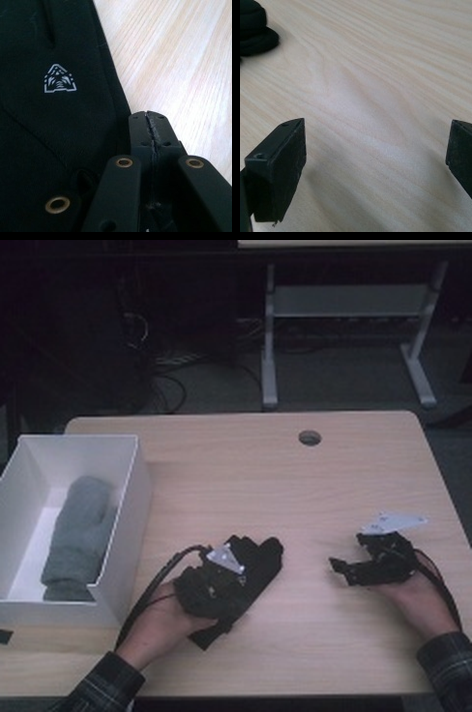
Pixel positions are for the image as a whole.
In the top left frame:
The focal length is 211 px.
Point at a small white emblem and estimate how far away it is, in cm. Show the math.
Location: (60, 79)
Opposite edges: (45, 78), (72, 78)
Size in the image = 72 - 45 = 27 px
Physical size: about 1.3 cm
Distance = focal length * physical size / size in the image = 211 * 1.3 / 27 = 10.2 cm
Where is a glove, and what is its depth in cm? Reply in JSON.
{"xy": [10, 121], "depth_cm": 9.2}
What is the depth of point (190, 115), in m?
0.135
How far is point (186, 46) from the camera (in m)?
0.148
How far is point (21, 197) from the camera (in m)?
0.085
